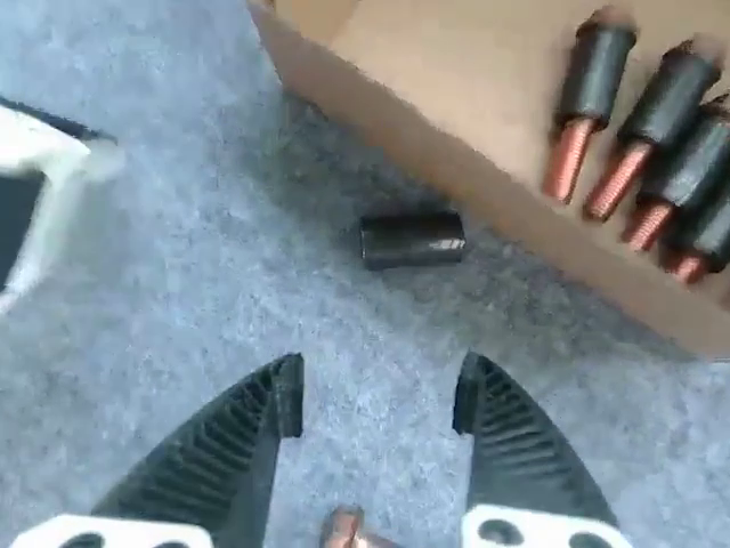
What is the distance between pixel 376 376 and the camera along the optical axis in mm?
187

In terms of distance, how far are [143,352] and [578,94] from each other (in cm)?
18.3

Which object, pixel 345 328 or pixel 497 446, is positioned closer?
pixel 497 446

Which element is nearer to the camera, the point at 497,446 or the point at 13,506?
the point at 497,446

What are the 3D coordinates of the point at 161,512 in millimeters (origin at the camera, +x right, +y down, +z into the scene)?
(-32, 36, 78)

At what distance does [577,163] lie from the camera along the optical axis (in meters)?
0.180

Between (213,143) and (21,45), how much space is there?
101 mm

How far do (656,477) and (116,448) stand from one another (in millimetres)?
191

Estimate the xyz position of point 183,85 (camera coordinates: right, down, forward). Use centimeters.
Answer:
(-7.8, -7.7, 21.1)

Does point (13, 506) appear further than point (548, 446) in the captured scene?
Yes

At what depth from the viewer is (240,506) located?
0.086 m

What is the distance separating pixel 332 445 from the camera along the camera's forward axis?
0.184 metres

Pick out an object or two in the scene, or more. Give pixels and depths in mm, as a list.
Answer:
- cardboard box (479,190): 165 mm
- loose sleeve (413,240): 183 mm

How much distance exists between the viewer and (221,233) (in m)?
0.199

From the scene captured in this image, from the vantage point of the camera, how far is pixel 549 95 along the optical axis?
199 millimetres

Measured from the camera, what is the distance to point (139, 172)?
205mm

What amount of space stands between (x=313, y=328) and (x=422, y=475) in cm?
6.5

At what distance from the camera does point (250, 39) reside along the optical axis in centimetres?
21.3
